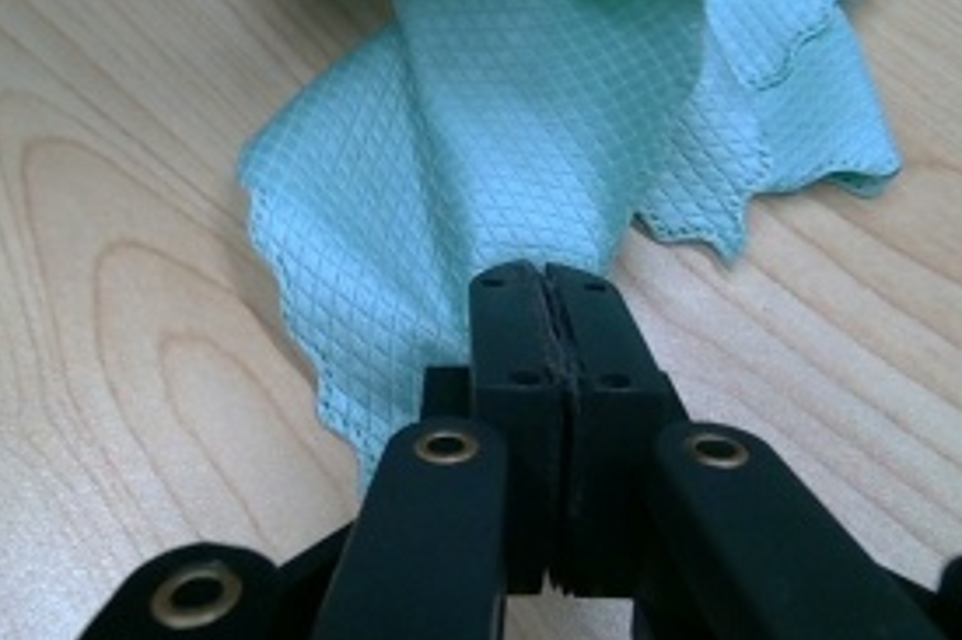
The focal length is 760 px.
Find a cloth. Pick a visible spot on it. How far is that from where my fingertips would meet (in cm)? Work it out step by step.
Where the fingertips would meet: at (534, 348), depth ≈ 11.2 cm
Cloth: at (606, 82), depth ≈ 13.3 cm
Forward = object depth − fingertip depth = 13.3 − 11.2 = 2.1 cm
Right of the fingertips ≈ 1.4 cm
Down from the fingertips ≈ -4.5 cm
Total distance = √(forward² + right² + down²) = √(2.1² + 1.4² + (-4.5)²) = 5.2 cm
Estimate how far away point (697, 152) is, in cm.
13.6
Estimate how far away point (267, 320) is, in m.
0.115
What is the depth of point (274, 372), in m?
0.111
